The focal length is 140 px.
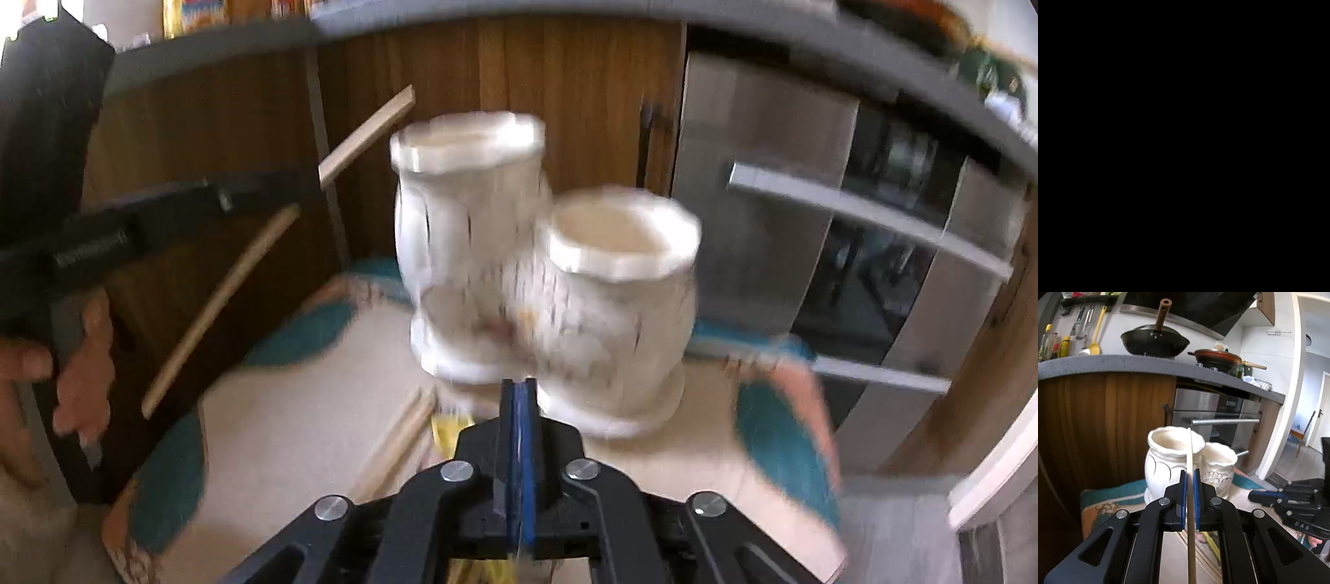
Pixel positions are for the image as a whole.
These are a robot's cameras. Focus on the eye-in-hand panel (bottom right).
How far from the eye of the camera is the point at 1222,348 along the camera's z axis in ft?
2.584

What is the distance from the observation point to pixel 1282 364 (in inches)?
34.44

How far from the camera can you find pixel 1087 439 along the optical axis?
0.331 metres

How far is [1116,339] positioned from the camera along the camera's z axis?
0.641 meters

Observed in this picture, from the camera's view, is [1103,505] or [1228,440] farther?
[1228,440]

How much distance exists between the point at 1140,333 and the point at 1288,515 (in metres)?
0.697

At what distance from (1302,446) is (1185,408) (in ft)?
11.414

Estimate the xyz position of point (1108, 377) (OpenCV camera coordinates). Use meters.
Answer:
(-0.200, -0.158, 0.299)

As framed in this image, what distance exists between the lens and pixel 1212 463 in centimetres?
22.5

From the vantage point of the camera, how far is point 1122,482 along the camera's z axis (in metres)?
0.459

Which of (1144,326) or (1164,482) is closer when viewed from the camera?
(1164,482)

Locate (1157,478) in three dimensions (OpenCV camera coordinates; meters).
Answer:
(-0.038, 0.057, 0.188)

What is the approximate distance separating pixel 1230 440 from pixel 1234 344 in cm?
111.2

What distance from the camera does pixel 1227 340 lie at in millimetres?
1078

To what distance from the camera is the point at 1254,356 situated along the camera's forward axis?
1.097 m

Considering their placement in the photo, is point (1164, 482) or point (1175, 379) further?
point (1175, 379)

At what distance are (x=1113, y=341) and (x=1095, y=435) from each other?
703 mm
